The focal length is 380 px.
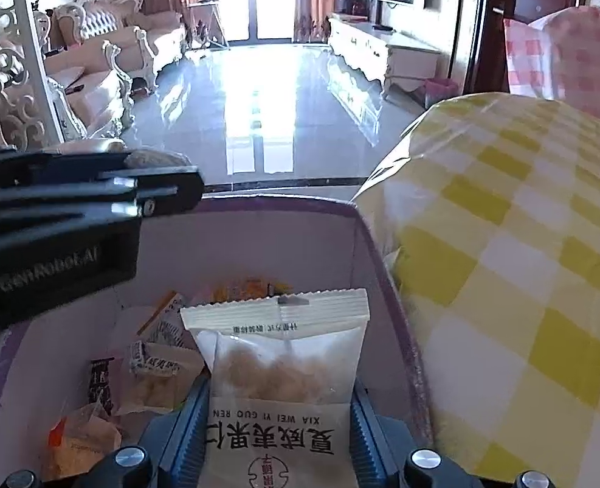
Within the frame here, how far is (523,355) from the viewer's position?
18.4 centimetres

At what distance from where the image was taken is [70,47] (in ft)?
8.05

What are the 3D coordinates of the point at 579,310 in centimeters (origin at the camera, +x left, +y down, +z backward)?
(-20.2, 3.9, -21.0)

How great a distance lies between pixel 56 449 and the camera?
0.18 meters

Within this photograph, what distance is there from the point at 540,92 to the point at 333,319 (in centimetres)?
133.9

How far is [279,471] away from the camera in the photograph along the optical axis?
98 millimetres

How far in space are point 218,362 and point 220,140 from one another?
2.23m

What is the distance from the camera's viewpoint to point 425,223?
0.895 feet

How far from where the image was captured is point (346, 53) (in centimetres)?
368.9

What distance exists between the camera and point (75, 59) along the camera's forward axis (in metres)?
1.98

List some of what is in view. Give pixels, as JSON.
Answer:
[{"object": "clear-and-white nut packet", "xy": [276, 371]}]

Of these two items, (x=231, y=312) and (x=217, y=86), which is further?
(x=217, y=86)

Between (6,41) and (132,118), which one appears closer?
(6,41)

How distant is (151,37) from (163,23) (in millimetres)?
823

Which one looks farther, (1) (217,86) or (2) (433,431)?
(1) (217,86)

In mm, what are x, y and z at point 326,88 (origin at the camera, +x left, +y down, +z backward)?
(-240, -1361, -3068)

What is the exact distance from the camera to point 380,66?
2.91 meters

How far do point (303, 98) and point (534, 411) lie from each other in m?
2.94
